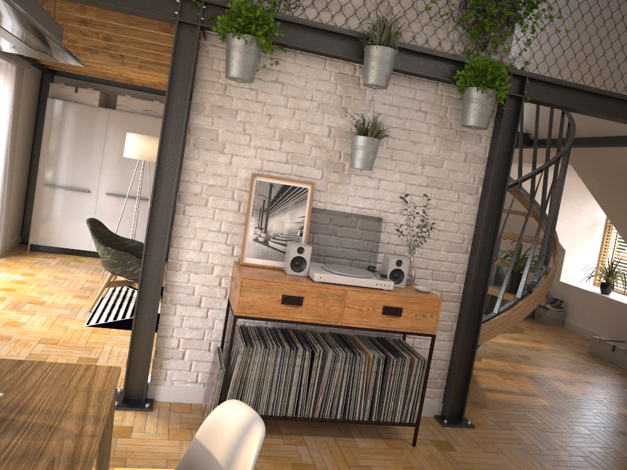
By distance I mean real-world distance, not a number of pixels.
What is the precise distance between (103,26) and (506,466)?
4.08m

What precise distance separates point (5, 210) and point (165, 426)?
443cm

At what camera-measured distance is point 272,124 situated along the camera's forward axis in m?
3.47

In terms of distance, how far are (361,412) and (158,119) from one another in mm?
5208

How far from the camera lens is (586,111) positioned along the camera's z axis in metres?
3.87

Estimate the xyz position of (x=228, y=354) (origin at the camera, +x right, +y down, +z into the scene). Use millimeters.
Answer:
(-483, 813, 3089)

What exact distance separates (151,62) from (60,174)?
8.64 ft

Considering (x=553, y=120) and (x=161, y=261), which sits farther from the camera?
(x=553, y=120)

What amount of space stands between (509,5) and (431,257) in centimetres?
179

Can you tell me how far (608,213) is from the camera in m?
6.44

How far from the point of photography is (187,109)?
128 inches

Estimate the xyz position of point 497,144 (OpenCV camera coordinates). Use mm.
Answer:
(1268, -468, 3738)

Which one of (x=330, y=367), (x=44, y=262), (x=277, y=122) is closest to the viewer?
(x=330, y=367)

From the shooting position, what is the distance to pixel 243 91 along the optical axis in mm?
3401

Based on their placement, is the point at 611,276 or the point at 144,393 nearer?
the point at 144,393

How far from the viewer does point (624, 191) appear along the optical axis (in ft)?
19.2

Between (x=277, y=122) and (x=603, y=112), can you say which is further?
(x=603, y=112)

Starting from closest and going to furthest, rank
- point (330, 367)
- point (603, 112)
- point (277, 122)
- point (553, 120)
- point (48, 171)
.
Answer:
point (330, 367) → point (277, 122) → point (603, 112) → point (553, 120) → point (48, 171)

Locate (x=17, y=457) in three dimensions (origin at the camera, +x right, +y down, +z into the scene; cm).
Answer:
(-75, 63, 138)

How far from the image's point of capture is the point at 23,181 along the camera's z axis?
720 centimetres

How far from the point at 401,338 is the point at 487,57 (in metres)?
1.98

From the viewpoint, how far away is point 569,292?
7.92m

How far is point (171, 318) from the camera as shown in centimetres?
345
